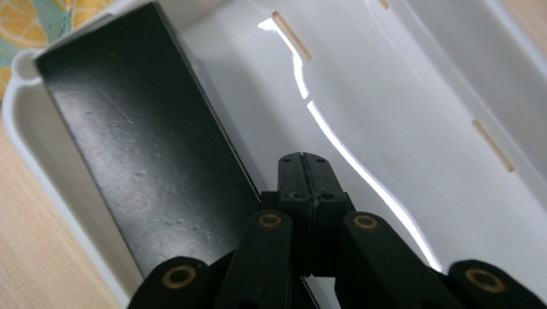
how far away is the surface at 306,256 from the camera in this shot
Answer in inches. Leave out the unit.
3.1

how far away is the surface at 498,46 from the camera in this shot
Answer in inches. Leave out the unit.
5.3

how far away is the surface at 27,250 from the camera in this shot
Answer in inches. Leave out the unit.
6.0

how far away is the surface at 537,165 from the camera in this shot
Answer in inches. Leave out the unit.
6.0

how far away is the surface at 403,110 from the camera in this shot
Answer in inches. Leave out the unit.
6.3

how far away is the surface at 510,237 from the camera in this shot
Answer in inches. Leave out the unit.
6.1

